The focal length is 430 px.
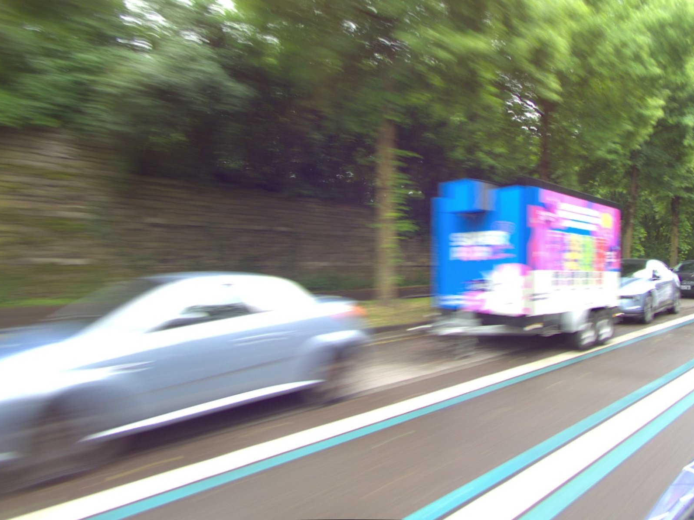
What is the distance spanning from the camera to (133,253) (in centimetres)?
1143

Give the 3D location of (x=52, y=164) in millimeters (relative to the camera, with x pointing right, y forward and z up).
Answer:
(-7117, 10478, 2234)

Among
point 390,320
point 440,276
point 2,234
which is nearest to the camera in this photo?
point 440,276

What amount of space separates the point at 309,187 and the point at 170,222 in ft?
16.5

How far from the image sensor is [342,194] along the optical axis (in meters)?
17.0

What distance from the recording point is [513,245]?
21.7ft

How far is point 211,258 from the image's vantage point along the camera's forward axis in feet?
41.7

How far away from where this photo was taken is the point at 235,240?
13.2 metres

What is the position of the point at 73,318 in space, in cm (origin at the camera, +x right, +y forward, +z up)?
(-249, 396, -51)

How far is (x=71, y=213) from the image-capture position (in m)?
10.6

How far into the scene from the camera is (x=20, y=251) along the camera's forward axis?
9.95 meters

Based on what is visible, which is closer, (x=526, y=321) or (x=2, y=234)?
(x=526, y=321)

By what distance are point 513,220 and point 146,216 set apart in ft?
31.1

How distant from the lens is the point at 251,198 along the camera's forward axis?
1371 cm

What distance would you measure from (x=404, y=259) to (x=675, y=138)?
44.5ft

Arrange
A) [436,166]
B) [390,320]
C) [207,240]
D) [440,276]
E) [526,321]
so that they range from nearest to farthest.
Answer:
[526,321], [440,276], [390,320], [207,240], [436,166]

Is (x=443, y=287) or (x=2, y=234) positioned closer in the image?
(x=443, y=287)

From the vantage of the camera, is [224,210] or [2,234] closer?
[2,234]

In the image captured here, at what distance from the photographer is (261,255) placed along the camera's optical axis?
13.7 meters

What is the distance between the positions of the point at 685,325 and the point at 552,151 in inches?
324

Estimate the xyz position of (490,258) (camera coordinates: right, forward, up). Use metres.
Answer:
(2.32, 6.92, 0.02)

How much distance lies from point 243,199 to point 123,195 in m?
3.40

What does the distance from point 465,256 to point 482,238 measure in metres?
0.43
